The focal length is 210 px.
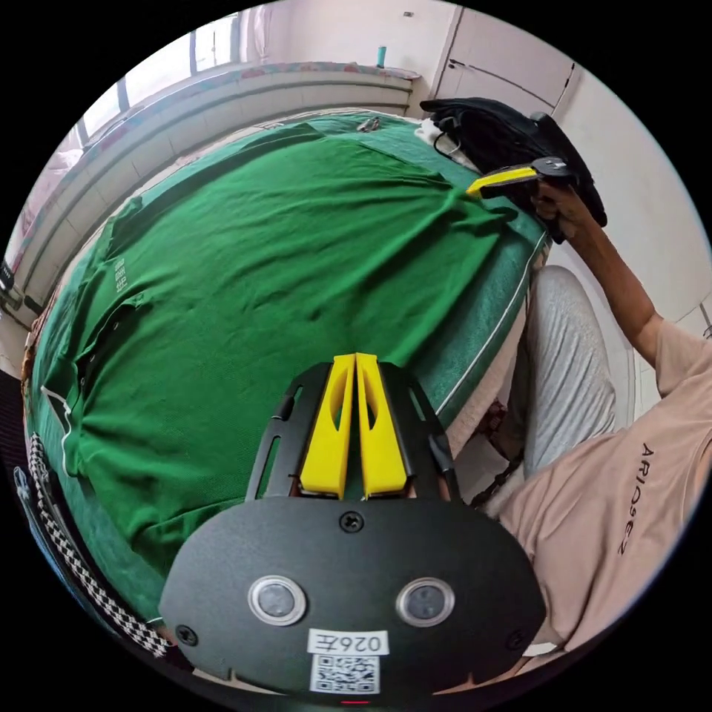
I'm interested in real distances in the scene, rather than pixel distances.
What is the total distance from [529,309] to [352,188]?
0.366 meters

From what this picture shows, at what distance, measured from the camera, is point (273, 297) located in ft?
0.673

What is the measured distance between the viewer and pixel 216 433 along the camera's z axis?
0.159 m

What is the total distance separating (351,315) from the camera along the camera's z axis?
0.677ft

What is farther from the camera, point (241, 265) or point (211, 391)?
point (241, 265)

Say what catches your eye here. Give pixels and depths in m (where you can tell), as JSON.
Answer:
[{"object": "green cover", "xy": [475, 334], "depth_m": 0.216}, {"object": "green short-sleeve shirt", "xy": [282, 245], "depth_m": 0.228}, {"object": "checkered strip", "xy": [67, 541]}]

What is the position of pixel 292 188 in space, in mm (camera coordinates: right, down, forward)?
(-112, -292, 269)

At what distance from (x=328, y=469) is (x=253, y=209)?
1.184 feet

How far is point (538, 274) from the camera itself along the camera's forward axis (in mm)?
269

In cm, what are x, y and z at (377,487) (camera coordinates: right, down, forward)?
(0.6, 4.2, 6.2)

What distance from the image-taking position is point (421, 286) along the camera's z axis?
0.224 metres

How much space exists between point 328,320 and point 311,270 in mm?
69

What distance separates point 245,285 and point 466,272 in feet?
0.880

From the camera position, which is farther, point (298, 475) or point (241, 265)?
point (241, 265)

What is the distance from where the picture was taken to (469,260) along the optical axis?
24.3 centimetres

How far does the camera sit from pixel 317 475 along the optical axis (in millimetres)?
64

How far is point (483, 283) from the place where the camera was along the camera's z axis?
24.0cm

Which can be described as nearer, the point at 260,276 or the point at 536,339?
the point at 260,276
